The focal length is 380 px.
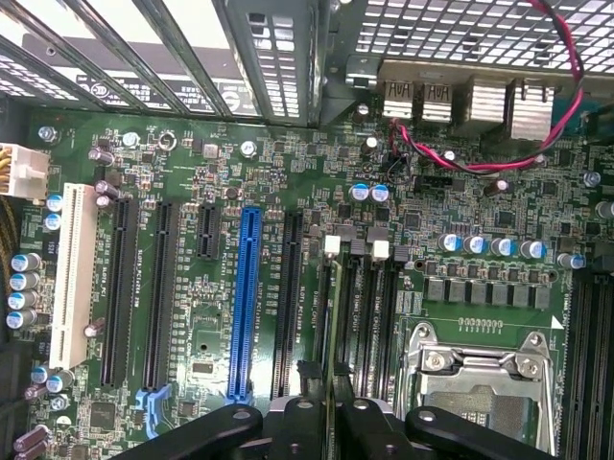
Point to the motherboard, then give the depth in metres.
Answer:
(193, 154), 0.188 metres

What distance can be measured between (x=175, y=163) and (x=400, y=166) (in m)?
0.111

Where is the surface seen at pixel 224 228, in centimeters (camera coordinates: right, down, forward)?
(-4.1, -0.3, 18.7)

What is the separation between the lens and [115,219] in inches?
7.20

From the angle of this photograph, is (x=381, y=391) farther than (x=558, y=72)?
Yes

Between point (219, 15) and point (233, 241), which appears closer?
point (219, 15)

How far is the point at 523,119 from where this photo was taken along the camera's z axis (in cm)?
15.8

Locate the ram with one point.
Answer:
(333,327)

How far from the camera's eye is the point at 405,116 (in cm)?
17.3

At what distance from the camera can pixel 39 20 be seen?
10.8 centimetres

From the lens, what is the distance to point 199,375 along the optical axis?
7.36 inches

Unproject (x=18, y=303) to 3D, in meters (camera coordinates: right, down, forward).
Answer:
(-0.138, 0.033, 0.179)

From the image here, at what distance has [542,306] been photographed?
7.16 inches

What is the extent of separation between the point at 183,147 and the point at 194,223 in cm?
3.9

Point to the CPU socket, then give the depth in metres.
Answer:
(480, 384), 0.179 metres

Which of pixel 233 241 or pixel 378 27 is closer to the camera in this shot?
pixel 378 27

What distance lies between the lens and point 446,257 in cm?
18.7

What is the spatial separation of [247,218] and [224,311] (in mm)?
48

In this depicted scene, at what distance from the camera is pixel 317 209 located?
0.188m

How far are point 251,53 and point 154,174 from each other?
98 millimetres
